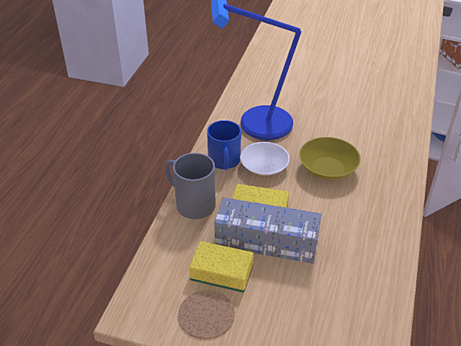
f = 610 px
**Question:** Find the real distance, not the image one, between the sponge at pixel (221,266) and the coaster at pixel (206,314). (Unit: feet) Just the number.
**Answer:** 0.3

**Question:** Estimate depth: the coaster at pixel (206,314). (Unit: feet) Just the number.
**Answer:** 3.5

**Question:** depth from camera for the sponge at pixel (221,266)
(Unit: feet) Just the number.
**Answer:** 3.7

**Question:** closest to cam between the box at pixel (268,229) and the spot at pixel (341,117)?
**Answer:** box at pixel (268,229)

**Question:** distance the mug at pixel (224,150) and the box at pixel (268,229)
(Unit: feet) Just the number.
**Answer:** 0.8

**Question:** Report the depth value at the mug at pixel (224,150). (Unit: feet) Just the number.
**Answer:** 4.3

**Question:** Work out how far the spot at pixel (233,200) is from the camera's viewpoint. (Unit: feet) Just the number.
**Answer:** 3.9

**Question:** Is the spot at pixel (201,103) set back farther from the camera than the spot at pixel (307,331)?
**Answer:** yes

